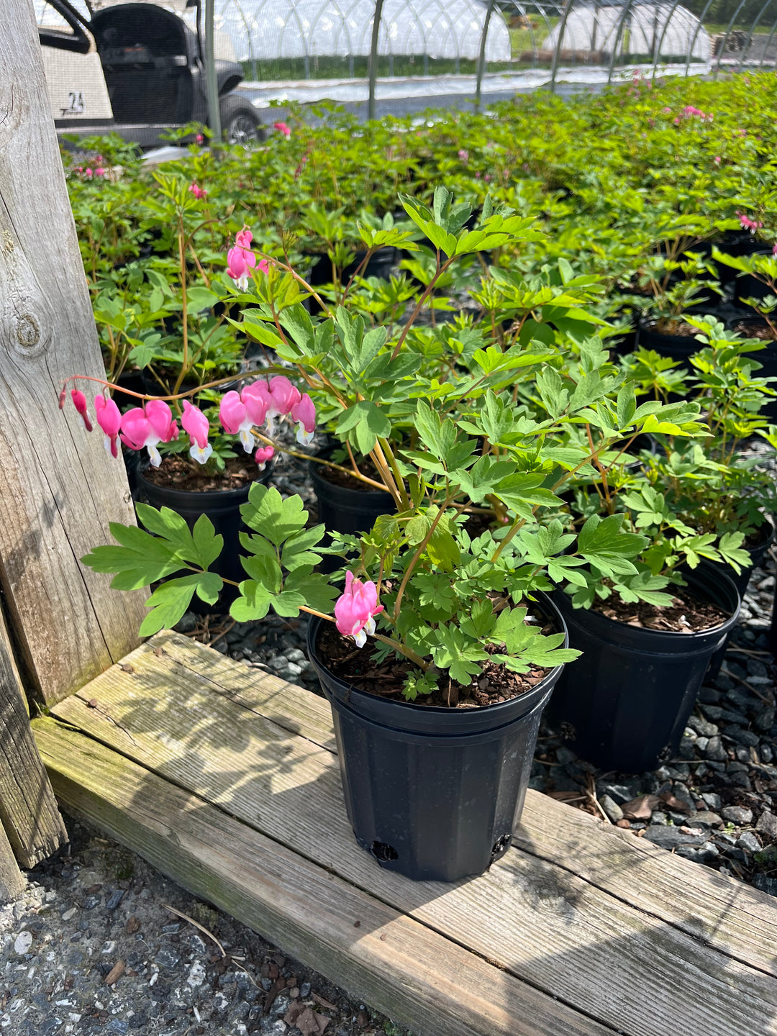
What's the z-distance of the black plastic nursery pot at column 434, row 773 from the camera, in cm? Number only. 67.0
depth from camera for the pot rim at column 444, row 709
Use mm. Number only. 633
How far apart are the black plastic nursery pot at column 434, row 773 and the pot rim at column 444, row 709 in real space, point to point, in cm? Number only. 6.2
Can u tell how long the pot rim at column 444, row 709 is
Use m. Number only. 0.158
